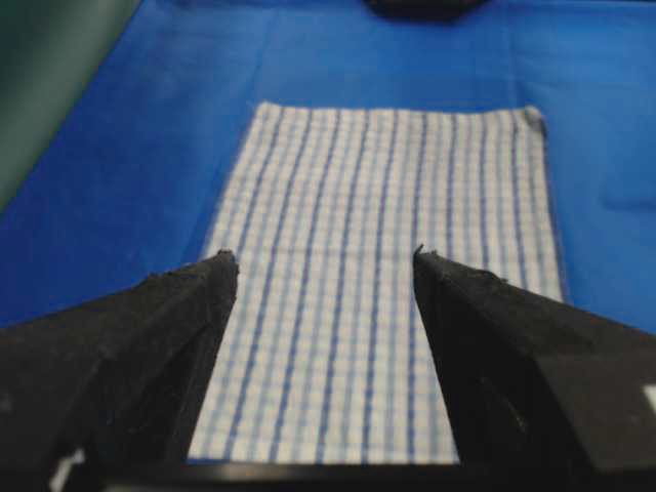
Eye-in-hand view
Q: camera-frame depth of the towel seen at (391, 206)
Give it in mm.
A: 538 millimetres
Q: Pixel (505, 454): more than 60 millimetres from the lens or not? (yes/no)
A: yes
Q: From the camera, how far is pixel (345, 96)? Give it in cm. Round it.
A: 65 centimetres
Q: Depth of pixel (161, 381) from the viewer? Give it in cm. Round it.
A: 13 centimetres
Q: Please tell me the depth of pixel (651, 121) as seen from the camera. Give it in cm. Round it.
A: 62 centimetres
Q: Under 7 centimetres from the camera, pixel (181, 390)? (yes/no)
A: no
